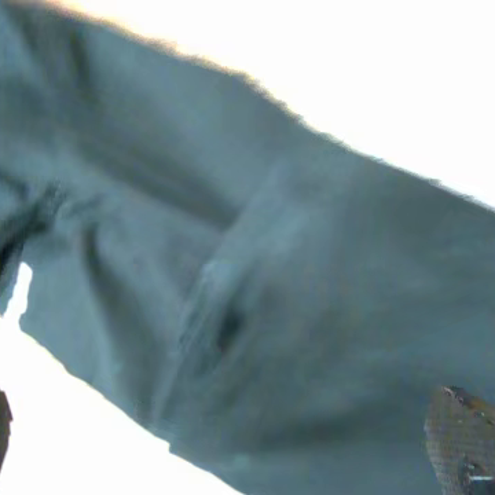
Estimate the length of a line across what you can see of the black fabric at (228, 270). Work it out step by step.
Actual size ≈ 16.2 cm
Edge pixels: (158, 433), (294, 121)
Size in the image = √((294 − 158)² + (433 − 121)²) = 340 px
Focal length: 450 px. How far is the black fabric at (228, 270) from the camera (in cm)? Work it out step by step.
Distance = focal length × actual size ÷ size in the image = 450 × 16.2 ÷ 340 = 21.4 cm
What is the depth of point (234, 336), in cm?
20.2
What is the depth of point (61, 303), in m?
0.234
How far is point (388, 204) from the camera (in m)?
0.189
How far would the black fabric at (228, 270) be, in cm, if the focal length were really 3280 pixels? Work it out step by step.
Distance = focal length × actual size ÷ size in the image = 3280 × 16.2 ÷ 340 = 156.3 cm
